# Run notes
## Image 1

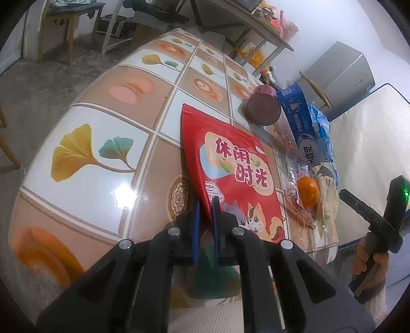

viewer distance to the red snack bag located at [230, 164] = 6.0 inches
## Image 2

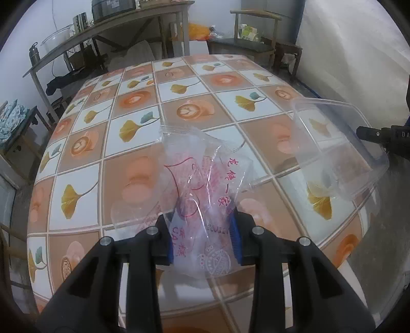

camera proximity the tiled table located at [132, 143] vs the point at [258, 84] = the tiled table located at [132, 143]
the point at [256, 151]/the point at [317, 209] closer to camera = the point at [317, 209]
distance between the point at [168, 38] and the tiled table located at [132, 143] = 65.8 inches
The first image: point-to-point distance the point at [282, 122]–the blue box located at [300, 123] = 5.1 inches
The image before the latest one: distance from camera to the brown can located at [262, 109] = 10.1 inches
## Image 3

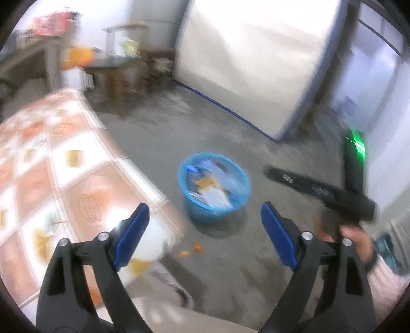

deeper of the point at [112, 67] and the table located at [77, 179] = the point at [112, 67]
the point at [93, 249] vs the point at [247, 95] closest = the point at [93, 249]
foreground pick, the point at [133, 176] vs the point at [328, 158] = the point at [133, 176]
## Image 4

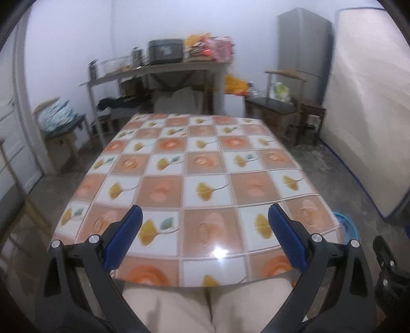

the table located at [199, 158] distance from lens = 16.2 inches
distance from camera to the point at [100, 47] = 55.6 inches
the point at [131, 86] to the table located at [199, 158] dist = 68.2 inches
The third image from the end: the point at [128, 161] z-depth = 7.5 inches
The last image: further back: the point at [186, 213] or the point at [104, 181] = the point at [104, 181]
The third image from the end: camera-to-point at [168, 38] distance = 48.8 inches
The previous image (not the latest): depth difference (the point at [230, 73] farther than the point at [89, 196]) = 41.0 inches
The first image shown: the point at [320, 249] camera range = 8.4 inches
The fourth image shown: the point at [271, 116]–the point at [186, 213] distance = 59.1 inches
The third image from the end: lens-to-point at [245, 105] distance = 10.1 inches
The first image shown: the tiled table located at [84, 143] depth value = 3.6 inches
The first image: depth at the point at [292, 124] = 9.8 inches
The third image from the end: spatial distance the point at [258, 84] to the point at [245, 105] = 4.3 inches
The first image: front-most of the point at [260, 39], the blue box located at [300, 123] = the blue box located at [300, 123]
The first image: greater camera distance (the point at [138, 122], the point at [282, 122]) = the point at [282, 122]
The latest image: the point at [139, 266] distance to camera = 7.3 inches
